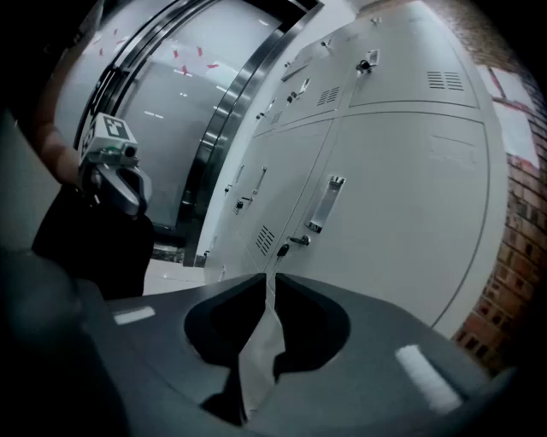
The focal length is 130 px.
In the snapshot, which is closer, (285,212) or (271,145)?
(285,212)

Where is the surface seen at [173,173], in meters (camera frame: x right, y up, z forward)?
(-0.588, 0.254, 0.630)

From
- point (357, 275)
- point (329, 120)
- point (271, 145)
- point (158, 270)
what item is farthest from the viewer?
point (158, 270)

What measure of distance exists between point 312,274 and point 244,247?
0.914 ft

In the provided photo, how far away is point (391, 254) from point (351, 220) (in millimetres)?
79

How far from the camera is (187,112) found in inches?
21.36

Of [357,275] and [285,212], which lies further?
[285,212]

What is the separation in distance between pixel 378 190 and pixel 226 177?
0.72 meters

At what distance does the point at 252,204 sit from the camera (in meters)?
0.47

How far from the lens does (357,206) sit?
0.19m

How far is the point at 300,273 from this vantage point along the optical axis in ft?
0.79

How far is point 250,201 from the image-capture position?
0.48 metres

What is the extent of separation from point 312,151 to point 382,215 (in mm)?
217

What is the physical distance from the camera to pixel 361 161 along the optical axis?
0.627 ft

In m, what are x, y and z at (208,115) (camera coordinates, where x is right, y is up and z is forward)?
(-0.383, 0.591, 0.592)

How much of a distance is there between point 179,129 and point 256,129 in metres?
0.45

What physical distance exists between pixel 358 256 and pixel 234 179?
69.7cm

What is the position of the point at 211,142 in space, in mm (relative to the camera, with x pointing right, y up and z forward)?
(-357, 425, 642)

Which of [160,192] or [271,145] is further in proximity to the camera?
[160,192]

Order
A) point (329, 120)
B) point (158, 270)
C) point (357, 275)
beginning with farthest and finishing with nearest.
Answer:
point (158, 270), point (329, 120), point (357, 275)

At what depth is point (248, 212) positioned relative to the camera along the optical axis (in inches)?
18.80

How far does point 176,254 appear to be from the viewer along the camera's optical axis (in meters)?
0.75

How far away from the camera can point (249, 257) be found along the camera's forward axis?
0.39 metres
